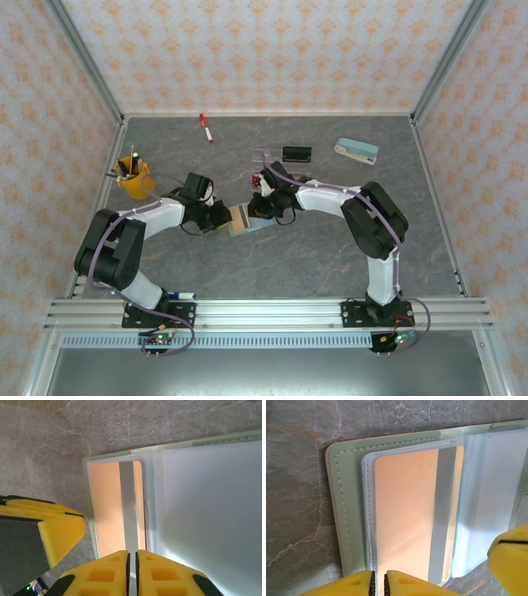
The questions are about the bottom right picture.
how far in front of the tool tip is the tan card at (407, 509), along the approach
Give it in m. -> 0.029 m
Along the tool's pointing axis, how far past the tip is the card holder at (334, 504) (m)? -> 0.010 m
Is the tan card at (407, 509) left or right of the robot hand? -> right
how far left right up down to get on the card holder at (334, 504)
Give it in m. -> 0.018 m left, 0.031 m up
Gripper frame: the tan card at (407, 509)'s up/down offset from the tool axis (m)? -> 0.019 m up
